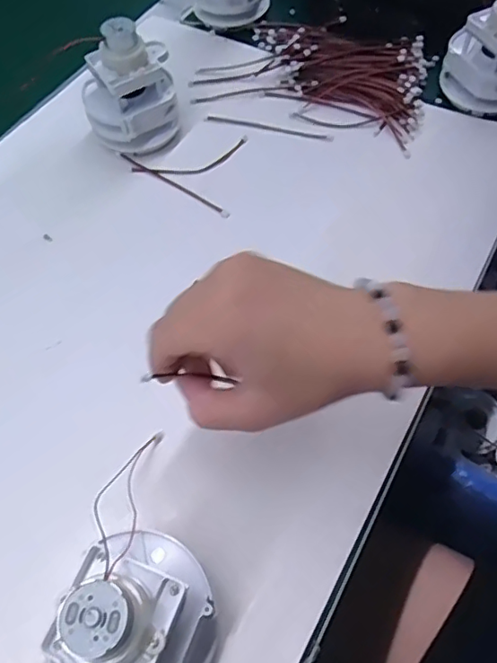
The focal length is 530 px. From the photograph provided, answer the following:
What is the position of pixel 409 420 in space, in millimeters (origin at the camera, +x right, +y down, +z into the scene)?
(91, 50, 300)

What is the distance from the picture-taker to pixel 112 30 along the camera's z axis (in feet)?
1.191

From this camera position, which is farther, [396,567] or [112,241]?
[396,567]

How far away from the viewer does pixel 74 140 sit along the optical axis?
0.400 meters

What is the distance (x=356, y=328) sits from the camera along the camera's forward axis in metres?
0.214

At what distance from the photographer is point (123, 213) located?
390 mm

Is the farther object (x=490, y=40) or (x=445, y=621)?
(x=445, y=621)

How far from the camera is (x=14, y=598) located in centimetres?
29.0

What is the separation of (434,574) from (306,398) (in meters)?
0.346

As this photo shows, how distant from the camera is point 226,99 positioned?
0.447 meters

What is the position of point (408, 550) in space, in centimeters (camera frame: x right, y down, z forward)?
(14.5, 19.8, 48.2)

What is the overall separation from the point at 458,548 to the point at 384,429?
24.4 cm

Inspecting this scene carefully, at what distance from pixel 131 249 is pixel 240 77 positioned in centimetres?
18.8

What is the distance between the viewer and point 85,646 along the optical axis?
179 millimetres

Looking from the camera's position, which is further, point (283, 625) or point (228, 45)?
point (228, 45)

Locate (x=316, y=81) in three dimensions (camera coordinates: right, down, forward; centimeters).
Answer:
(5.7, -20.9, 44.4)

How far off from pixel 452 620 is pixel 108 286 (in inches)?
16.01

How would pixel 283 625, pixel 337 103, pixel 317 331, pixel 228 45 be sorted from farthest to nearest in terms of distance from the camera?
pixel 228 45
pixel 337 103
pixel 283 625
pixel 317 331

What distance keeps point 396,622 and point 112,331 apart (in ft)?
1.162

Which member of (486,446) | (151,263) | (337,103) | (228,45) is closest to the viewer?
(151,263)

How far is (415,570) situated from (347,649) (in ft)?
0.296

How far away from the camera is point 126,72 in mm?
375

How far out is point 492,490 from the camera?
0.455 metres
